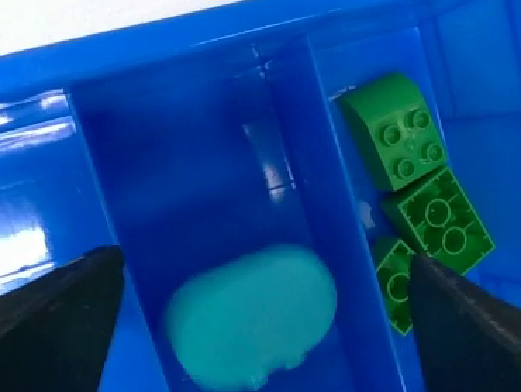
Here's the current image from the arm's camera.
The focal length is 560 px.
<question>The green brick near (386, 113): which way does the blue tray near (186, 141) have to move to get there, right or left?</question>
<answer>Right</answer>
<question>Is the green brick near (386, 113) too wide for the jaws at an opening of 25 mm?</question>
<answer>Yes</answer>
